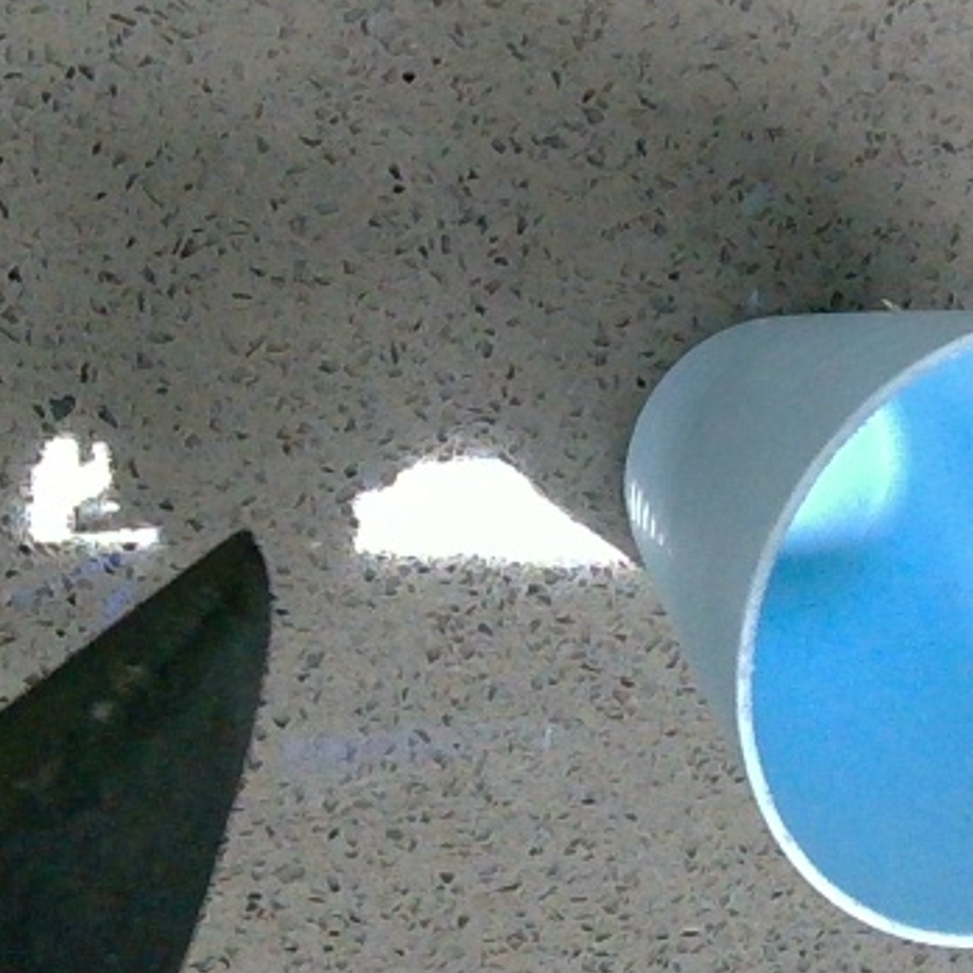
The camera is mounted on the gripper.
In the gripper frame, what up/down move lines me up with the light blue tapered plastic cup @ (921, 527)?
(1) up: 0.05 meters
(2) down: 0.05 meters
(2) down: 0.05 meters
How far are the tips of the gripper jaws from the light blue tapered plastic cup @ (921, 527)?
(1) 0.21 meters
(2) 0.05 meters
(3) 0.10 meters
(3) 0.10 meters
